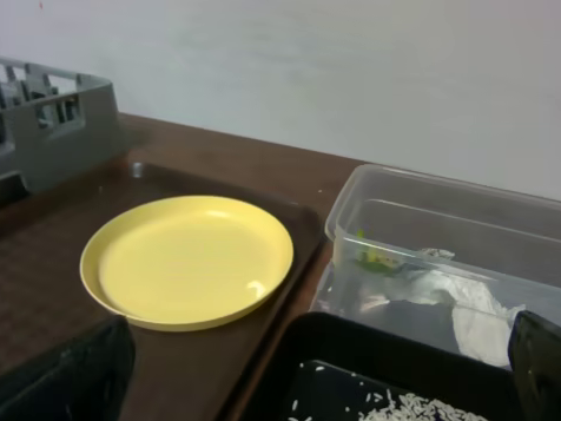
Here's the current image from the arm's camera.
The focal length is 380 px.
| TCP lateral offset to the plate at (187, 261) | 12 cm to the left |
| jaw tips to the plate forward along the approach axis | 24 cm |
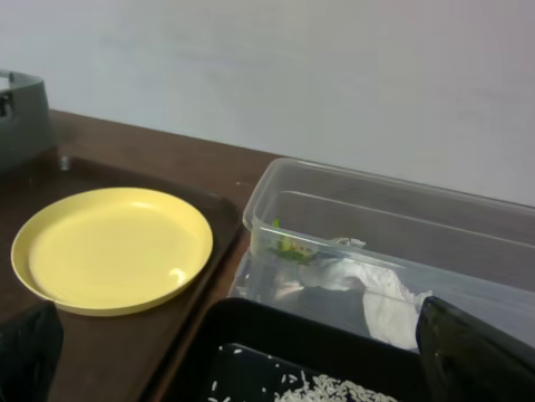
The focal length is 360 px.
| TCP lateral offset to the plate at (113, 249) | 12 cm to the left |
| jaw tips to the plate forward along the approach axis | 24 cm |
